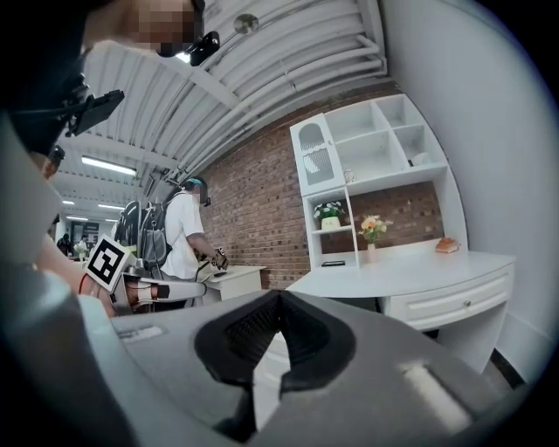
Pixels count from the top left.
Prompt: Of the spot at pixel (266,113) and the spot at pixel (171,268), which one is farther from the camera?
Response: the spot at pixel (266,113)

Prompt: what is the distance from camera to the spot at pixel (393,223) minus the distance to the spot at pixel (392,154)
[mm] Roughly is fine.
Response: approximately 133 mm

Prompt: Depth reading at the spot at pixel (303,282)? [mm] Roughly is fine.
Response: approximately 608 mm

Prompt: What distance separates the spot at pixel (395,175) from the camera? [mm] Roughly is fine.
Response: approximately 612 mm

Prompt: For this image, determine the depth of the spot at pixel (302,290). [mm] Roughly is fine.
Response: approximately 507 mm

